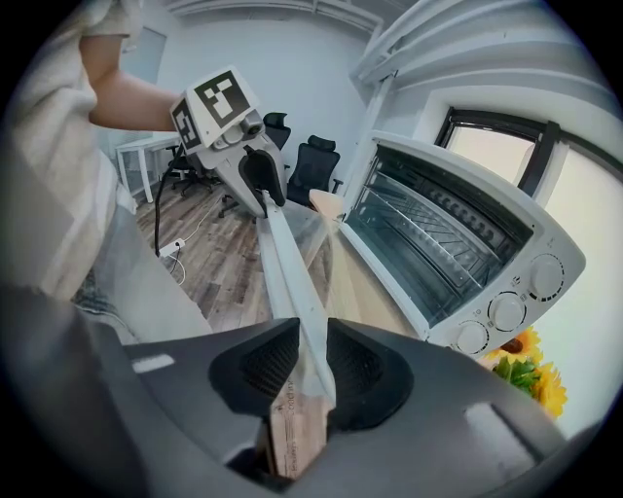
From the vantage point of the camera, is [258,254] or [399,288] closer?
[399,288]

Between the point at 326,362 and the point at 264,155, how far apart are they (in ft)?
0.841

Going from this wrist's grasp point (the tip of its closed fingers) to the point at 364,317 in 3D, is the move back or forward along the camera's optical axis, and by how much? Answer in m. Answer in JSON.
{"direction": "forward", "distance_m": 0.119}

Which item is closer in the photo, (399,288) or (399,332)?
(399,332)

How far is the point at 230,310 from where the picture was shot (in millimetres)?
808

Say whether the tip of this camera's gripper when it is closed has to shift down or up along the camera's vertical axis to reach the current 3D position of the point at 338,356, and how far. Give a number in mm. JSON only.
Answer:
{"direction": "down", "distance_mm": 20}

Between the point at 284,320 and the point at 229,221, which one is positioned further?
the point at 229,221

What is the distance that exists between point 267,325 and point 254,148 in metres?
0.218

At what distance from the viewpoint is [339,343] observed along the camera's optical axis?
0.277 feet

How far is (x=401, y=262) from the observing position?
370mm

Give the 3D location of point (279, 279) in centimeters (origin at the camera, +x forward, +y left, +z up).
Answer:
(14.8, 3.5, -3.3)

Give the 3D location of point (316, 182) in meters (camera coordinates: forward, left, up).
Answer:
(1.700, -0.044, 0.798)

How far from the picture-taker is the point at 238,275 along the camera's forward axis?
1010 mm

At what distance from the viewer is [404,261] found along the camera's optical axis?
1.258 ft

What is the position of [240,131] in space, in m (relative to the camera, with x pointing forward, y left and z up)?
(0.144, 0.090, 0.145)

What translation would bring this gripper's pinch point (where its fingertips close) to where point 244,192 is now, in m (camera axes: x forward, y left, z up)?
(0.072, 0.084, 0.127)

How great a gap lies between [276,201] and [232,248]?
1.146 metres

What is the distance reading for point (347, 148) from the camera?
177.4cm

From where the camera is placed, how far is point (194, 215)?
132.5 cm

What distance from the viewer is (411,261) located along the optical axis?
39.5cm

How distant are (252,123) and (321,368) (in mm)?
261

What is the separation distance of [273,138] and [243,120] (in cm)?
161.2

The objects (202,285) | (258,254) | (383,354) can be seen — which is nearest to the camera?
(383,354)

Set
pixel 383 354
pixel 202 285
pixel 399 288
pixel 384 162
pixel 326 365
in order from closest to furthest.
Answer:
pixel 383 354
pixel 326 365
pixel 399 288
pixel 384 162
pixel 202 285

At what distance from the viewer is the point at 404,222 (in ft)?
1.525

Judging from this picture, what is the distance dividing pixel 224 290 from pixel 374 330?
1.064m

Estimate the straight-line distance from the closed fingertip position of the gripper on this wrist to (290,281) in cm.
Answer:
4.1
